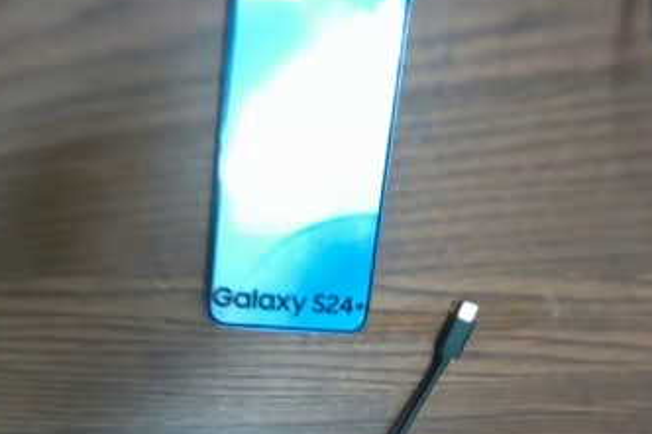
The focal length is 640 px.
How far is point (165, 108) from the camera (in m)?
0.28
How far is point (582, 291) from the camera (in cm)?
31.9
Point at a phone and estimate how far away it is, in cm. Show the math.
Location: (319, 10)
Edges: (219, 136), (389, 153)
Apparent size = sqrt((389 - 219)**2 + (153 - 136)**2) = 171 px
True size ~ 7.5 cm
Distance = focal length * true size / apparent size = 640 * 7.5 / 171 = 28.1 cm
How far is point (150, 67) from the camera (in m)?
0.27
